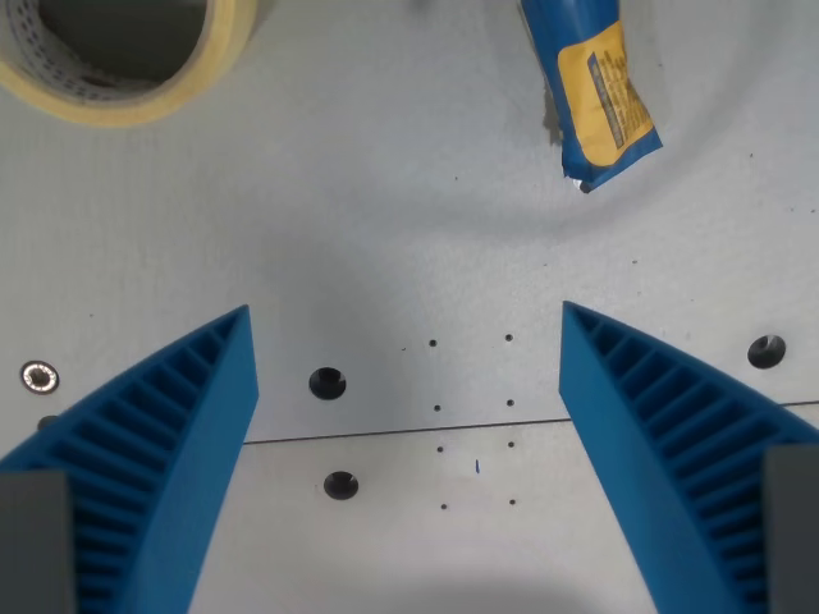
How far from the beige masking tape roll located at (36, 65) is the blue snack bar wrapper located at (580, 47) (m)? 0.193 m.
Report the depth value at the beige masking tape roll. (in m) 0.273 m.
